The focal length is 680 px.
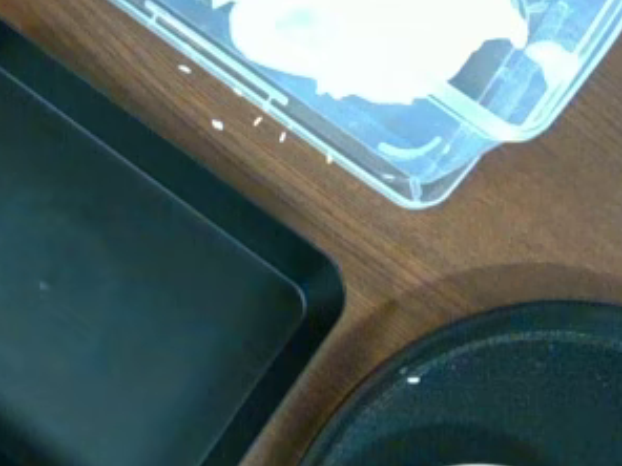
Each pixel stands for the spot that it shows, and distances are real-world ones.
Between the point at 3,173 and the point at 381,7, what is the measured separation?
0.813 ft

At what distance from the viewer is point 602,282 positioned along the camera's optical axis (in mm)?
449

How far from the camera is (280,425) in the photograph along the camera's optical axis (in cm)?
36.9

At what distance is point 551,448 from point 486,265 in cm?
10.9

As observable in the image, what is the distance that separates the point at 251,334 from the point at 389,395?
0.272 feet

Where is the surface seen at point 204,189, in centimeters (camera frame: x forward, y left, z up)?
(37.7, 5.9, 2.4)

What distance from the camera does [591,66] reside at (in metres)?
0.343

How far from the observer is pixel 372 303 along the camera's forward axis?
0.403 metres

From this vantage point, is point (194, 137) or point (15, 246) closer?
point (15, 246)

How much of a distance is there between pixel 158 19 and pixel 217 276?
16.1 cm

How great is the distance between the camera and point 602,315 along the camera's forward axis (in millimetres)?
428

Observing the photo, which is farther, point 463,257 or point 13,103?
point 463,257

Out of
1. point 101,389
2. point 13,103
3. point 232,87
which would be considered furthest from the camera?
point 232,87

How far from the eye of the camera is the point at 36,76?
0.373 metres

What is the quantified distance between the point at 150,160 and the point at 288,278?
0.102 metres

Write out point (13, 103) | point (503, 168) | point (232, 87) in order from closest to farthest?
point (13, 103) < point (232, 87) < point (503, 168)

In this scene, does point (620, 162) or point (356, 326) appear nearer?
point (356, 326)

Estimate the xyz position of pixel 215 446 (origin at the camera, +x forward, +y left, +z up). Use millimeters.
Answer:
(354, 51, -113)

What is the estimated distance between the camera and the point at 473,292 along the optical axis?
1.387ft

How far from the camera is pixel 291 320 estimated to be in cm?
38.5

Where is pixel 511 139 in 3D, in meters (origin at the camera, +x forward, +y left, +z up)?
(0.330, -0.087, 0.041)

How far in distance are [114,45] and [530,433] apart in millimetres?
329

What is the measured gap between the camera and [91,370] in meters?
0.347
